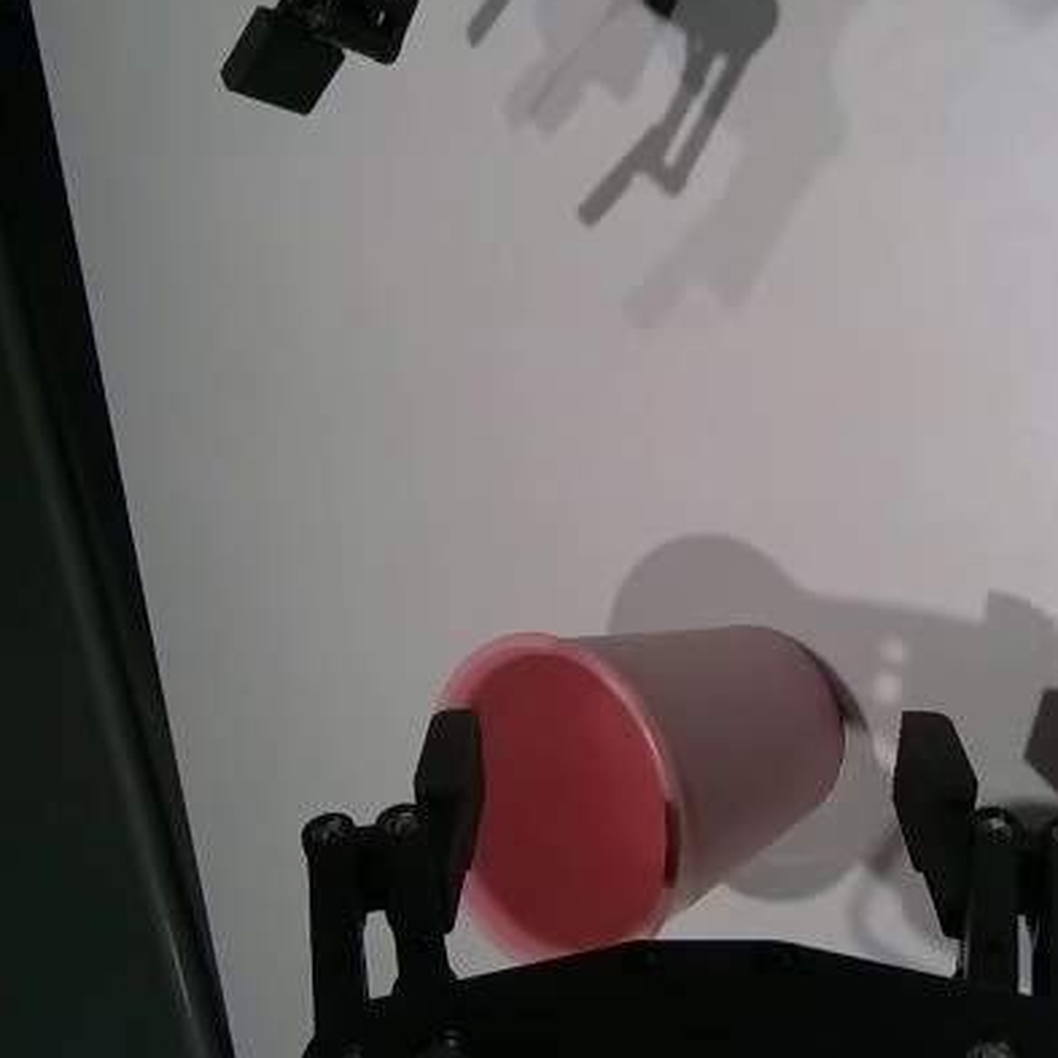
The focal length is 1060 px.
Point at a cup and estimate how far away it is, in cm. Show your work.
Location: (671, 808)
Edges: (633, 637), (665, 918)
Size in pixels = √((665 - 633)² + (918 - 637)²) = 283 px
True size ≈ 5.2 cm
Distance = focal length × true size / size in pixels = 1060 × 5.2 / 283 = 19.5 cm
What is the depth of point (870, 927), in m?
0.25
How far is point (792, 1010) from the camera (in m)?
0.10
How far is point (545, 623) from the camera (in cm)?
31.6
